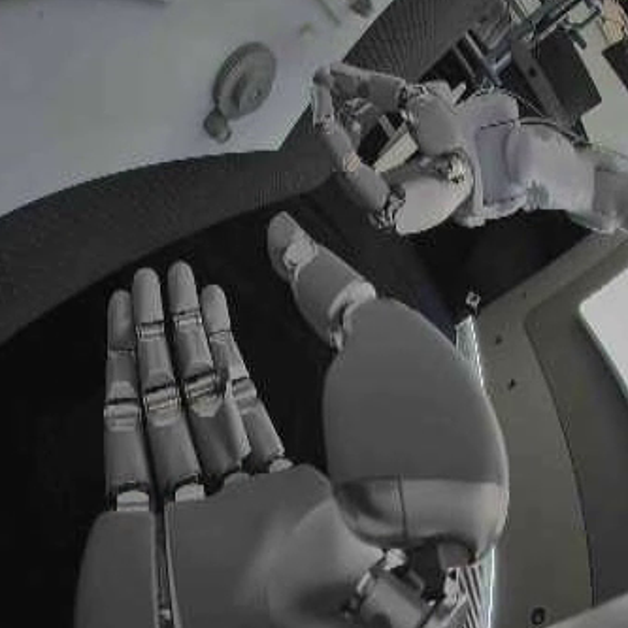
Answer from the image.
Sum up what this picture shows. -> Two grey robotic hands are seen near a pale surface that has a round grey object on it.
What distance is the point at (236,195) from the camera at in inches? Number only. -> 14.1
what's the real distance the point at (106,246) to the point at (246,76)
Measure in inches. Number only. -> 7.1
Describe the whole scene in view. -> A grey robotic hand with jointed fingers and a large thumb reaches up from the bottom of the view, open over a dark area. Another robotic hand is at the upper right, and a round grey object with a smaller rounded part beside it rests on a pale surface at the upper left. Some cluttered equipment is visible in the top right corner.
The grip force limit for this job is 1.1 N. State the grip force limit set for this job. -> 1.1 N
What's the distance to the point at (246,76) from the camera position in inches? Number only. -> 6.3
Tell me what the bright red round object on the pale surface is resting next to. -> The round object is grey, not red; a smaller rounded part is beside it.
